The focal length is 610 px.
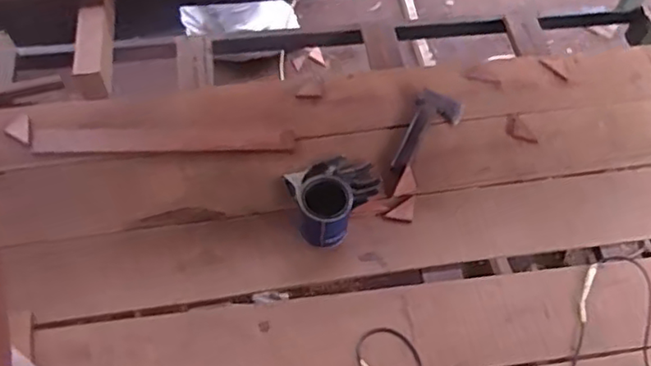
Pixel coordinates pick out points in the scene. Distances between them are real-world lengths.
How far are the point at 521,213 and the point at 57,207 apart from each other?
1042 millimetres

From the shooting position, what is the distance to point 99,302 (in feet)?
4.01

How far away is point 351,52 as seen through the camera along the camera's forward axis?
266.3 centimetres

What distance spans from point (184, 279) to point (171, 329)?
0.11 metres

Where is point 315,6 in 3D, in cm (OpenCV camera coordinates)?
(-4.2, -74.5, 261.7)

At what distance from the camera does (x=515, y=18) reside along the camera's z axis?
5.888 feet

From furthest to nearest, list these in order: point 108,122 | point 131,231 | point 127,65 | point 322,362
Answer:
point 127,65, point 108,122, point 131,231, point 322,362

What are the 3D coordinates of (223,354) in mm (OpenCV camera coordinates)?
(-201, 341, 1194)

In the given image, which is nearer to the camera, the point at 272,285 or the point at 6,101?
the point at 272,285

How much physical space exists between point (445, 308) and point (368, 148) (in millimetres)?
432

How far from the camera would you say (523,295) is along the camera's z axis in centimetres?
126.8

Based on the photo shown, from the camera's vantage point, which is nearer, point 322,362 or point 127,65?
point 322,362

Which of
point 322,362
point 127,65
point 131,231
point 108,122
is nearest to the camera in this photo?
point 322,362

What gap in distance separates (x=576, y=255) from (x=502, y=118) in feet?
1.27

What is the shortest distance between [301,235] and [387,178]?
0.25m

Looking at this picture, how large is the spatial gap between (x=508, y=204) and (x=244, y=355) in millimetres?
689

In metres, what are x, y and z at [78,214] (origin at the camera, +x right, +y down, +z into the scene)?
(-0.536, 0.070, 1.326)

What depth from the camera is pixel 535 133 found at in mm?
1508

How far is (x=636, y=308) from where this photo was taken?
4.167ft

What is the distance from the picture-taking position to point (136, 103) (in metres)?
1.49

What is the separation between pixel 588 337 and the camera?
123.3 centimetres

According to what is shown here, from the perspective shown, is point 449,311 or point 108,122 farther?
point 108,122

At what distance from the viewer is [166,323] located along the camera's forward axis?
48.10 inches
